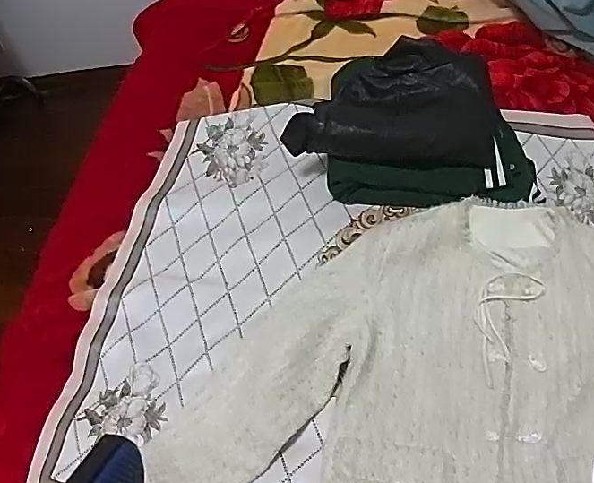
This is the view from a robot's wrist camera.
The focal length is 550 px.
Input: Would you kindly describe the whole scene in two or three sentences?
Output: A cream-white, textured cardigan with a tie at the neck lies on a white cloth printed with a lattice and grey flowers. Behind it is a small stack of folded clothes, with a black item on top of a dark green one with white stripes. The cloth rests on a red and yellow floral covering, and a dark floor and pale wall are visible at the left.
Input: What's the spatial distance between the fuzzy white buttoned cardigan @ (452, 378) and the surface at (459, 314)? Round it. Answer in a sentence.
Output: It's about 9 cm.
Input: Looking at this photo, what's the depth of the surface at (593, 191)? Round it. Tell me briefly.
Output: Roughly 79 cm from the viewpoint.
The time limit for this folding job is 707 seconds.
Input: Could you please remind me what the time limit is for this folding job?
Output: The time limit is 707 seconds.
Input: More than 150 cm between the camera and the surface at (211, 323)? Yes or no?
Output: no
Input: checking depth order, the white lattice-print cloth @ (219, 244) or the fuzzy white buttoned cardigan @ (452, 378) nearer the camera? Answer in a sentence.
Output: The fuzzy white buttoned cardigan is the nearer one.
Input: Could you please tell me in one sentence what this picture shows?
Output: A fuzzy white cardigan is spread out on a white diamond-patterned cloth, with folded dark clothes behind it and a red floral fabric underneath.
